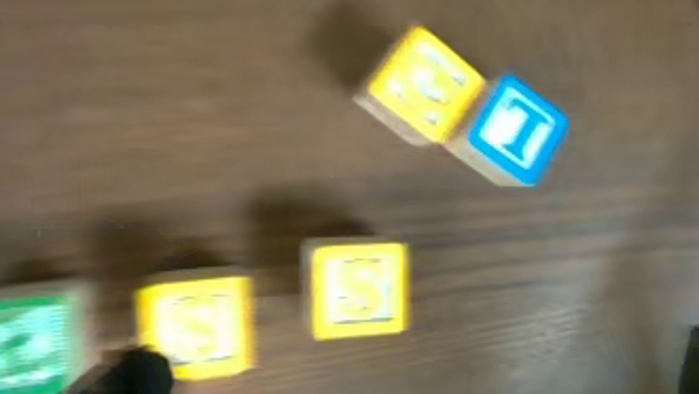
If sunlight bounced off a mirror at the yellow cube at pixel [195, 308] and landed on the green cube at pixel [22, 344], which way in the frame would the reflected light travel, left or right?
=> Left
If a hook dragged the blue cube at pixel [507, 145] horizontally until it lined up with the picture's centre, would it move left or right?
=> Left
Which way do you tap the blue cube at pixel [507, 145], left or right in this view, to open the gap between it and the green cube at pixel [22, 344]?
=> Right
